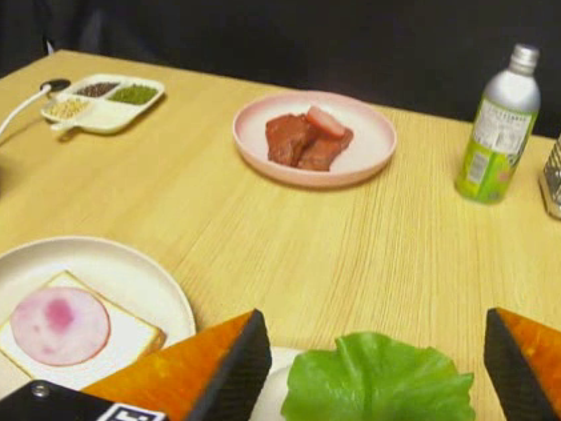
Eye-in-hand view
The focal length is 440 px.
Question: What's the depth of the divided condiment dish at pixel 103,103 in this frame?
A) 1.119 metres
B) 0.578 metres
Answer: B

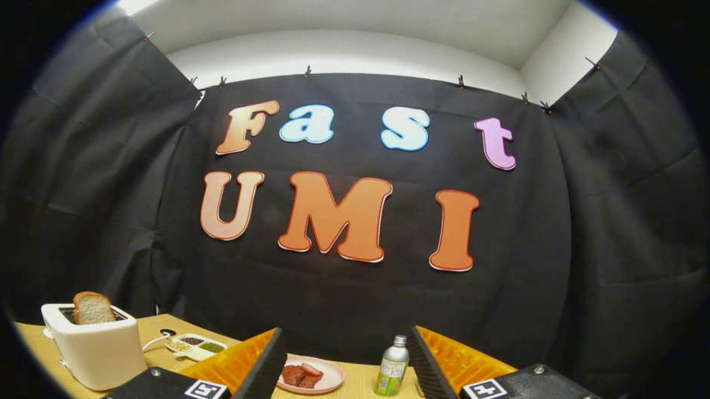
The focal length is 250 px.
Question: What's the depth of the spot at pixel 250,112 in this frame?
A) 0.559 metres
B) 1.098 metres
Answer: B

